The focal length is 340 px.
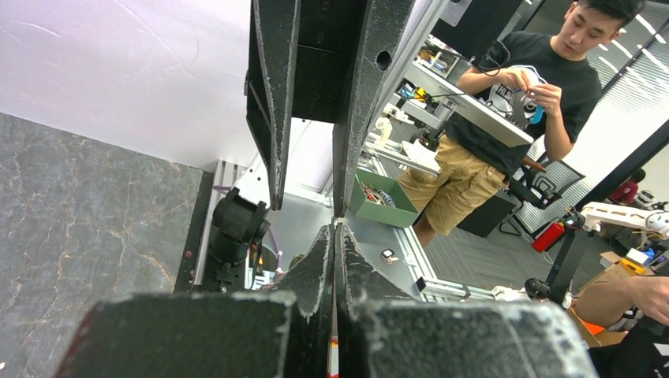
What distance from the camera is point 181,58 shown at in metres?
0.69

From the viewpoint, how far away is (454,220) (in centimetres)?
158.4

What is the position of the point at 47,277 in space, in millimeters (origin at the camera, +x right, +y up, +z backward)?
(-394, -119, -454)

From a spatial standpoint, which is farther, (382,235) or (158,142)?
(382,235)

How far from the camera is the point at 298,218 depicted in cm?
82.3

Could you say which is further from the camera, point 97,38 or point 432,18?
point 432,18

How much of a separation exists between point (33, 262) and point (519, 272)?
131.99 inches

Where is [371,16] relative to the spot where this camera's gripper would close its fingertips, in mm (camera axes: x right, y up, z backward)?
(17, 102, -13)

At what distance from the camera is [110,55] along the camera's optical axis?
662mm

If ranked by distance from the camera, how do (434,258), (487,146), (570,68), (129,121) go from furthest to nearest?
(434,258)
(487,146)
(570,68)
(129,121)

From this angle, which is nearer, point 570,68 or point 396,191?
point 396,191

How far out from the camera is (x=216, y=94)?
29.33 inches

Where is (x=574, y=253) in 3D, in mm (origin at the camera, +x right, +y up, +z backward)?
(531, -146, -764)

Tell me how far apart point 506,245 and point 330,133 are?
123.36 inches

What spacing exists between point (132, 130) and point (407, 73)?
69.8 centimetres

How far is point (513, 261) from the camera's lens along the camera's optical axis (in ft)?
10.35

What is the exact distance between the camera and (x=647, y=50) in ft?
11.48

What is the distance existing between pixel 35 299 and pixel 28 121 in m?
0.41

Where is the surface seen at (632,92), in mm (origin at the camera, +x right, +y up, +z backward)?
(3041, 1015, -3508)

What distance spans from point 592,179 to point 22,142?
4.41 meters

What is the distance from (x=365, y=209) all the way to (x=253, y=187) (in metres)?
0.44

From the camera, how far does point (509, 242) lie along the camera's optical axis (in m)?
3.48

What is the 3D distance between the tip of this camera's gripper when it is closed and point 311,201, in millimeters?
762

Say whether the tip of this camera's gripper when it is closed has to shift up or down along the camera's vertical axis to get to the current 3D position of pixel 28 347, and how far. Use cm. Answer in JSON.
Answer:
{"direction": "down", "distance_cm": 16.3}

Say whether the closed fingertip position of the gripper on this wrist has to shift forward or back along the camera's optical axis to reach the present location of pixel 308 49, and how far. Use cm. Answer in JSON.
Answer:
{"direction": "forward", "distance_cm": 3.8}

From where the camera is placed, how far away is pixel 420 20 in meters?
0.76

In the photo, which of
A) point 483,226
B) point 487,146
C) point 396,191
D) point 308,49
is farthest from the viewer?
point 483,226
